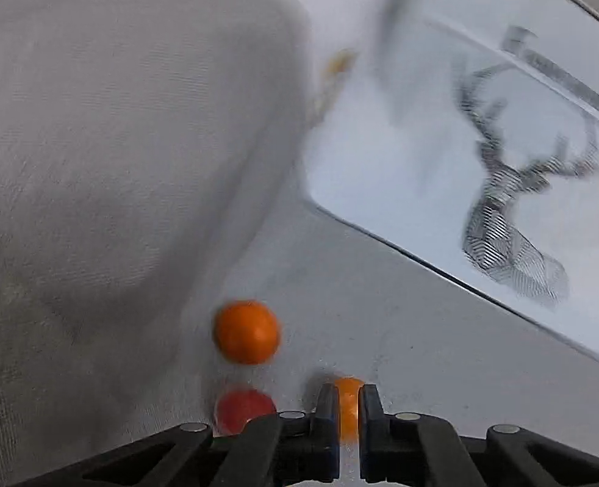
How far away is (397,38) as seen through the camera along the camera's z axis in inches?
15.29

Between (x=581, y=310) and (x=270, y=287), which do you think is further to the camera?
(x=581, y=310)

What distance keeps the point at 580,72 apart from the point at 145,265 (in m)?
0.420

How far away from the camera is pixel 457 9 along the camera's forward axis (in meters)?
0.363

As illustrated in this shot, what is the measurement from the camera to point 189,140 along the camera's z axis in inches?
7.02

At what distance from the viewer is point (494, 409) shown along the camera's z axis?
0.970 feet

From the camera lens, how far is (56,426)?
139 millimetres

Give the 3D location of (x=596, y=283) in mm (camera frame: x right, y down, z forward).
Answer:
(301, 36, 392)

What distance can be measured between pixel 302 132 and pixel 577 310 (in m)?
0.312

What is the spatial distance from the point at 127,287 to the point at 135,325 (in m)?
0.036

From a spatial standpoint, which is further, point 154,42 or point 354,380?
point 354,380

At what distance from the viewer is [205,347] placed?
0.868 feet

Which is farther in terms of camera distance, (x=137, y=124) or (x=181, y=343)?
(x=181, y=343)

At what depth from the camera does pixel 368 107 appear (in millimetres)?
413

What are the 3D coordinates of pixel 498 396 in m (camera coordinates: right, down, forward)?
(0.148, 0.114, 0.303)

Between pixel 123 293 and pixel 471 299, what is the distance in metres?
0.284

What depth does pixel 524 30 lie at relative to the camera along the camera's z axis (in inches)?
14.02

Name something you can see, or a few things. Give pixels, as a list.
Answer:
- red fruit (244, 409)
- small orange fruit (347, 409)
